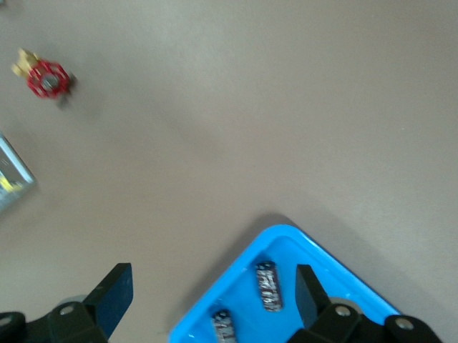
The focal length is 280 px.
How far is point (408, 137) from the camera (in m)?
0.353
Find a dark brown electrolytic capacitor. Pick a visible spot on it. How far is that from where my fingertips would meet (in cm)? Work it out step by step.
Where the fingertips would meet: at (213, 279), depth: about 16.4 cm
Dark brown electrolytic capacitor: at (266, 269), depth: about 36.6 cm
Ahead = object depth - fingertip depth = 36.6 - 16.4 = 20.2 cm
Right of the fingertips: about 5.7 cm
Down from the fingertips: about 6.4 cm
Total distance = sqrt(ahead^2 + right^2 + down^2) = sqrt(20.2^2 + 5.7^2 + 6.4^2) = 21.9 cm
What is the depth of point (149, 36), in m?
0.376
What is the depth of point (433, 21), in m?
0.334
